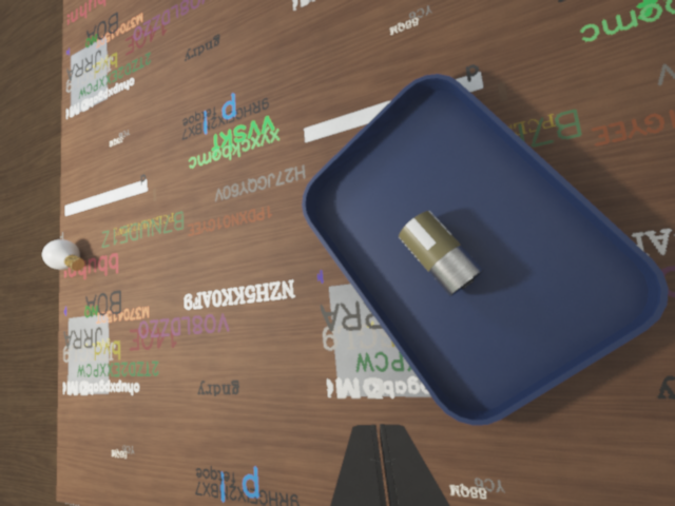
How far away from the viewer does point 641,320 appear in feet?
0.612

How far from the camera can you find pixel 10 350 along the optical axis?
174.1 cm

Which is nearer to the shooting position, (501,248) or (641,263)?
(641,263)

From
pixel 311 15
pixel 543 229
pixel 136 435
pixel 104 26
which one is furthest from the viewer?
pixel 104 26

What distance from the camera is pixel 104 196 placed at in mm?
397

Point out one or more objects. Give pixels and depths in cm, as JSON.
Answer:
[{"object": "battery", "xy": [440, 253], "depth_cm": 21.6}, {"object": "tray", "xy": [509, 222], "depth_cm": 22.6}, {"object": "bulb", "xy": [62, 255], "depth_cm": 37.9}]

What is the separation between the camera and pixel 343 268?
0.824ft

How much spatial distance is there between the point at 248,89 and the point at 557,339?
1.018 ft

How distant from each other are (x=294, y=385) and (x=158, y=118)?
29.9 centimetres

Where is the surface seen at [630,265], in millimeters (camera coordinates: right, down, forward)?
(161, 7, 199)

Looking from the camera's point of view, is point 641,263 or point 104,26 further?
point 104,26

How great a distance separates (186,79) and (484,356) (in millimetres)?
366

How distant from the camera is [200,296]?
0.327m

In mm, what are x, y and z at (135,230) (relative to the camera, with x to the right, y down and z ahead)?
(-207, -23, 372)

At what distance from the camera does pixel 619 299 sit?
200mm

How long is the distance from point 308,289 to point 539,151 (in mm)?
184

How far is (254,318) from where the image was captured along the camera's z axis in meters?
0.301

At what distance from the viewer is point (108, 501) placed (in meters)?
0.352
